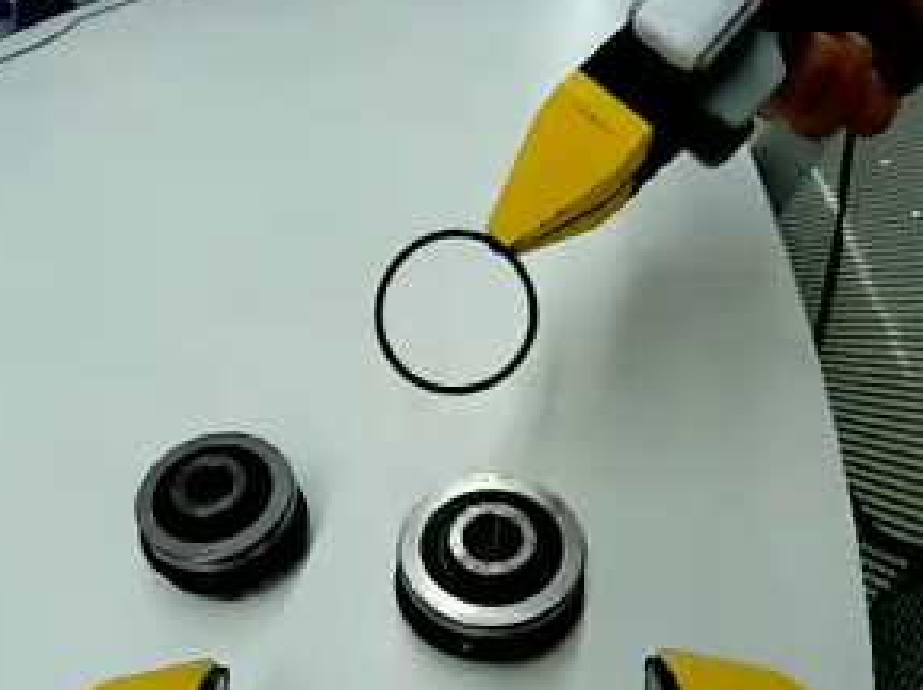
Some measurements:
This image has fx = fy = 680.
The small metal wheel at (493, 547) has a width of 4.0 centimeters.
